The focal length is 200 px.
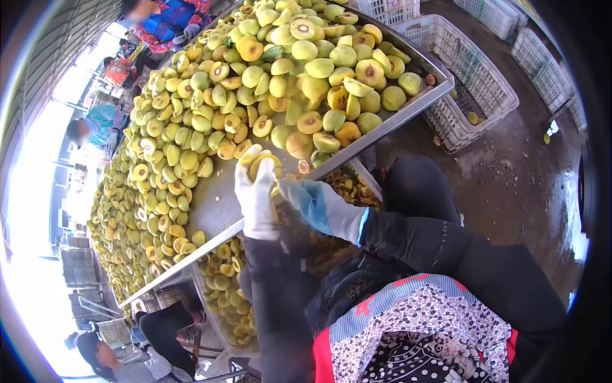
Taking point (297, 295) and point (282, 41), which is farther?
point (282, 41)

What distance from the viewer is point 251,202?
1.035 feet

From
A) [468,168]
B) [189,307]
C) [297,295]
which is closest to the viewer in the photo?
[297,295]

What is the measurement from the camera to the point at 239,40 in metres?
0.391

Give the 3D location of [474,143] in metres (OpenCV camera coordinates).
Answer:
(0.846, -0.214, 0.612)

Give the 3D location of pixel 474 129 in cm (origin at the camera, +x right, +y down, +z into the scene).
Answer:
(56.0, -18.7, 39.8)

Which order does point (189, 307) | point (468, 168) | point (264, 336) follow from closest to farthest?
1. point (264, 336)
2. point (468, 168)
3. point (189, 307)

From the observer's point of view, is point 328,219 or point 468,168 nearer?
point 328,219

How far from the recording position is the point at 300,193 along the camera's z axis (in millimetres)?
287

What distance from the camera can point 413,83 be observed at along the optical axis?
1.077 feet

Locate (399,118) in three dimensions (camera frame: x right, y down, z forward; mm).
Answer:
(199, -134, 321)

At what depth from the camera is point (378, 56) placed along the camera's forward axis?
0.320 m

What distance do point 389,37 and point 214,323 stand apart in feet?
3.980

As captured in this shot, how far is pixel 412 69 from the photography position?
361 millimetres

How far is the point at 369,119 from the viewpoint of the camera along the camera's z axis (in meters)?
0.358

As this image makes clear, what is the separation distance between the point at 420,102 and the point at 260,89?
0.358m

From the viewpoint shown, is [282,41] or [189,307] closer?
[282,41]

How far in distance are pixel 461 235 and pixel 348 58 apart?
0.394 meters

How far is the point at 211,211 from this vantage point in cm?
54.0

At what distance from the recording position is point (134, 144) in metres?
0.489

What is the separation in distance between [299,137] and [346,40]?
25.3 centimetres

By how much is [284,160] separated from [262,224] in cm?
19.6

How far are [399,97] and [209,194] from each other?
570 mm
